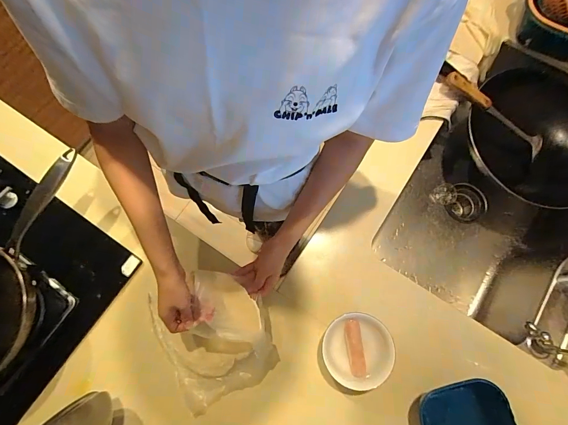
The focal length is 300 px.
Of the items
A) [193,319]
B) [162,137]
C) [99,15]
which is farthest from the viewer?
[193,319]

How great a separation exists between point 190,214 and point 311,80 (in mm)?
1223

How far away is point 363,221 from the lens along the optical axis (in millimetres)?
647

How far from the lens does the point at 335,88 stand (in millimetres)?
278

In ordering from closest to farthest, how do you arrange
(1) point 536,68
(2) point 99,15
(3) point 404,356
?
(2) point 99,15, (3) point 404,356, (1) point 536,68

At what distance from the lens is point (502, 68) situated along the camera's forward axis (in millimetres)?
750

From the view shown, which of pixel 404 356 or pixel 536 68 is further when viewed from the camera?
pixel 536 68

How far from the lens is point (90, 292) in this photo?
0.69m

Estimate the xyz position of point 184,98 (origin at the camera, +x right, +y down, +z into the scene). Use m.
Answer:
(-0.096, -0.111, 0.292)

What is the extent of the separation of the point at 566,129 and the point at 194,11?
2.989 feet

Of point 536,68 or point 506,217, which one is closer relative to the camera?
point 536,68

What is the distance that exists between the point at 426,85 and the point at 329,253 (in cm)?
39.5

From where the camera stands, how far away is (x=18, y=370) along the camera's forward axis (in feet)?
1.88

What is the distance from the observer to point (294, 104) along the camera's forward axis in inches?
10.95

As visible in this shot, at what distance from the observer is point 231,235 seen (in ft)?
4.68

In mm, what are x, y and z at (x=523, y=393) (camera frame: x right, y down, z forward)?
(483, 366, 608)

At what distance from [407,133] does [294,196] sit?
21.3cm

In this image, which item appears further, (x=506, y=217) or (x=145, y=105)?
(x=506, y=217)

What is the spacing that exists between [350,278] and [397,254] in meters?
0.25

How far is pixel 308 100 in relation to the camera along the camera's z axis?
27.7 cm

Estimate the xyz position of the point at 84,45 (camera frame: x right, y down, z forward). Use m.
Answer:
(-0.176, -0.147, 0.265)

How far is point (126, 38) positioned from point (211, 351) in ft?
1.69

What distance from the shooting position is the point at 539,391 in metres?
0.59
